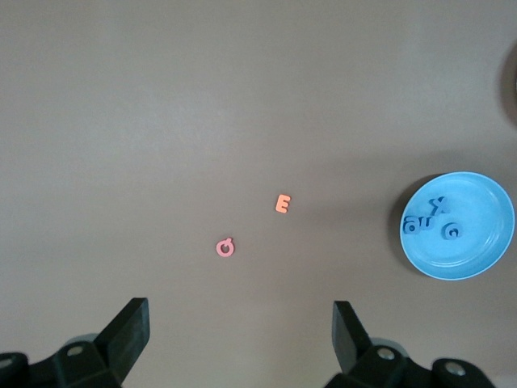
[request] Are the gripper fingertips closer than 60 centimetres to the orange letter? Return a boolean.
[reply] true
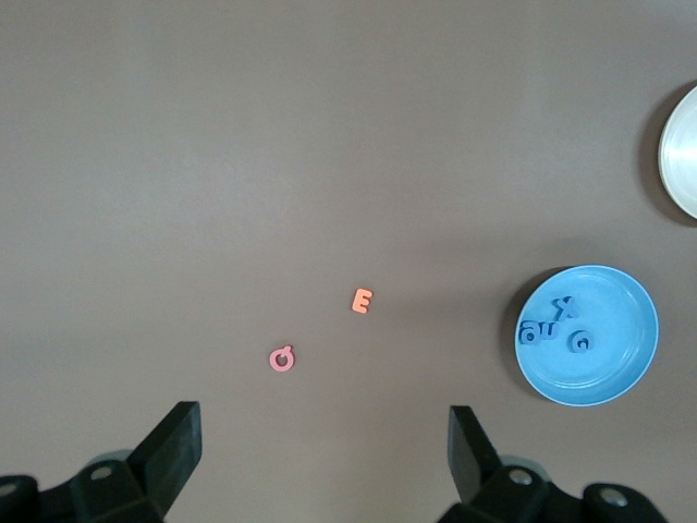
[request] Are the gripper fingertips closer than 20 centimetres to the orange letter near (362, 300)? Return a boolean.
[reply] false
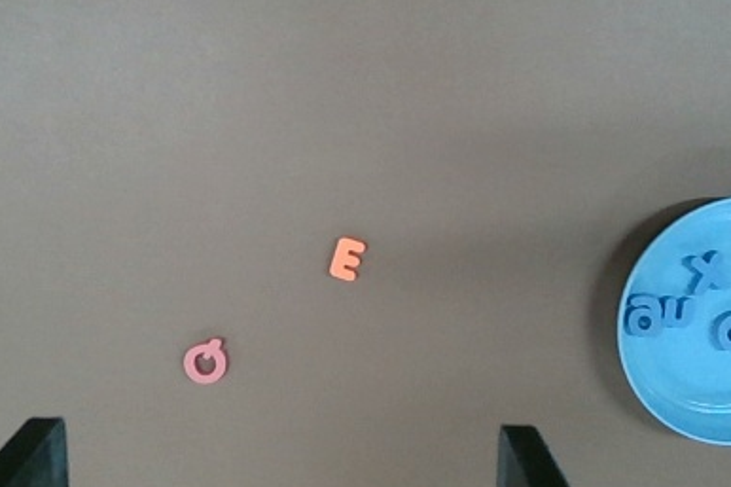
[request] Are the gripper fingertips closer than 18 centimetres to the orange letter? Return a boolean.
[reply] false
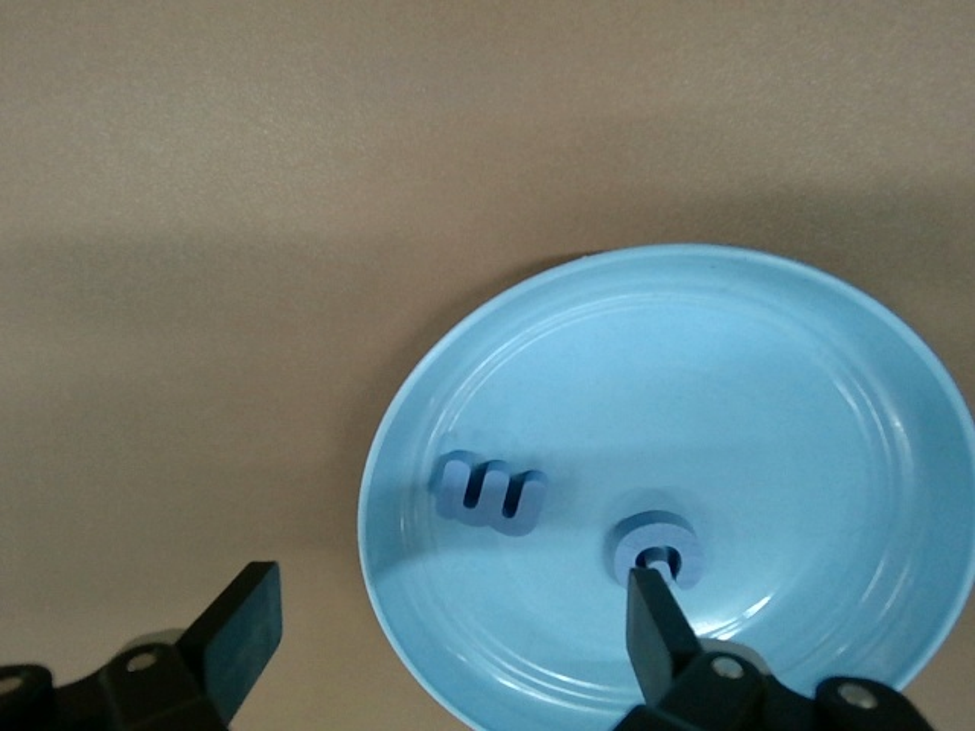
[request] Are the gripper fingertips closer than 15 centimetres to the blue plate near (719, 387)? Return a boolean.
[reply] true
